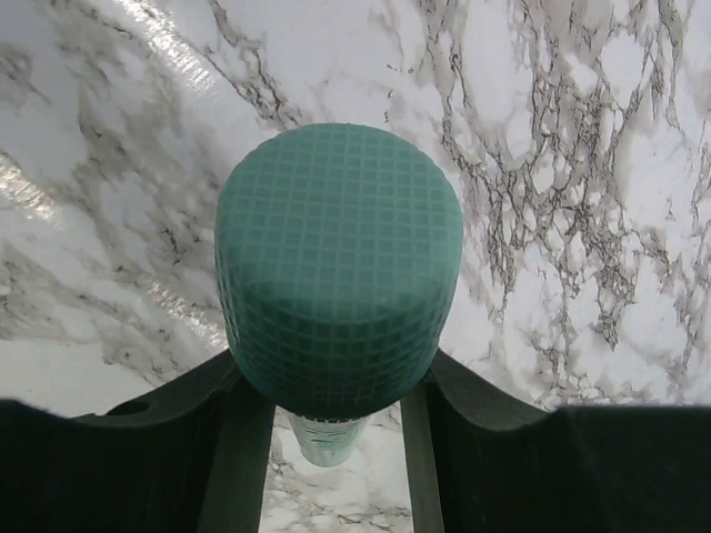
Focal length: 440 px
- Going by depth from the camera, is pixel (266, 91) the nearer one relative to pixel (566, 366)? Yes or no?
- Yes.
- What's the depth of pixel (411, 68) in this frame?
- 24.1 centimetres.
- Quick one: depth of pixel (261, 456)?
- 11.5 centimetres.
- Estimate depth: pixel (116, 247).
- 20.8 centimetres.
- Find the depth of pixel (502, 254).
- 33.2 centimetres.
- Roughly how far is pixel (502, 254) from pixel (566, 366) in the actual scene?
- 18.2 centimetres.
- Give me the depth of pixel (300, 499).
- 33.4 centimetres.
- Based on this photo, what's the distance between pixel (261, 456) and pixel (266, 91)?
- 16.9 centimetres.
